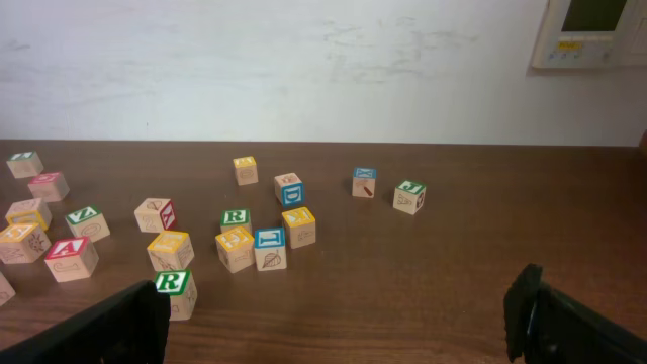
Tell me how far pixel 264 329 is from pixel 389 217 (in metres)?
0.209

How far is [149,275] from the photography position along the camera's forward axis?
1.089 feet

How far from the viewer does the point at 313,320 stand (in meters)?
0.287

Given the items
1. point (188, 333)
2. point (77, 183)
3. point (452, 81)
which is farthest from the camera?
point (452, 81)

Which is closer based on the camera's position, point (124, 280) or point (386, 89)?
point (124, 280)

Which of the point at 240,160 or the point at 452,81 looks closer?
the point at 240,160

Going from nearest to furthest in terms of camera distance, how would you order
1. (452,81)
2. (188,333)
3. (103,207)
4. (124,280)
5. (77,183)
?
(188,333), (124,280), (103,207), (77,183), (452,81)

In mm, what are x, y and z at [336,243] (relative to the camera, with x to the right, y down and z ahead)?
(18, 71, 374)

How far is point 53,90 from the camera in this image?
59.4 centimetres

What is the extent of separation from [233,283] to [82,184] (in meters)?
0.335

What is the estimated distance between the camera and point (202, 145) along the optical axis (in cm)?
61.8

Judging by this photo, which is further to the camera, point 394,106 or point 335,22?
point 394,106

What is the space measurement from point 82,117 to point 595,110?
3.102 feet

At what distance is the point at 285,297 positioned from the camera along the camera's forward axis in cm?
30.8

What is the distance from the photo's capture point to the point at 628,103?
571 mm

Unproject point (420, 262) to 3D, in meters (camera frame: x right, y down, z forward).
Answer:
(0.106, 0.087, 0.347)

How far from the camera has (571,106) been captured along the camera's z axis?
0.578 metres

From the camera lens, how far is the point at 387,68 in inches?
21.85

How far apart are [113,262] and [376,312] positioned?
0.913 feet

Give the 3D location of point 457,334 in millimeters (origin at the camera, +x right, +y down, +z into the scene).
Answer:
(115, 129, 274)

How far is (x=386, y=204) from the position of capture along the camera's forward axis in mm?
442

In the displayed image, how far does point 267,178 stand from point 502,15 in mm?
448

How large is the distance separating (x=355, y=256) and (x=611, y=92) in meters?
0.560
